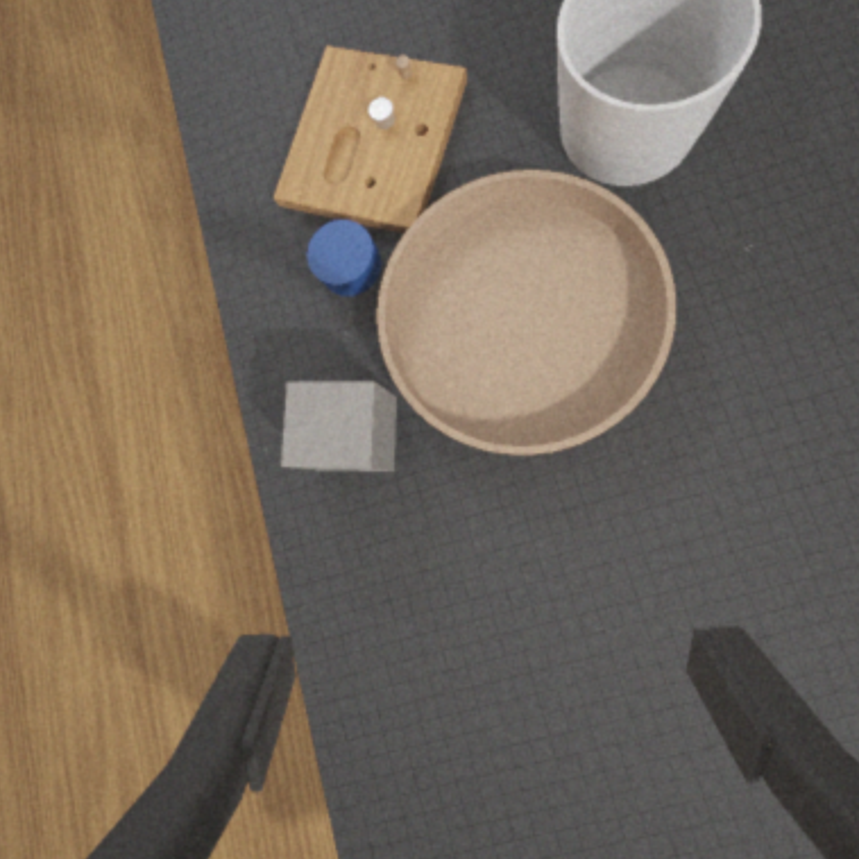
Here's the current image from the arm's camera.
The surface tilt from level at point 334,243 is 0°.
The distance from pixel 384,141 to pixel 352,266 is 7.7 cm.
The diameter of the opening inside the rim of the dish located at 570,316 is 13.3 cm.
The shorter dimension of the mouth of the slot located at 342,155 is 1.6 cm.
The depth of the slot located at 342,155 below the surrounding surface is 0.5 cm.
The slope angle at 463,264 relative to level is 0°.
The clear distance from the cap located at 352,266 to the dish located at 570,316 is 1.2 cm.
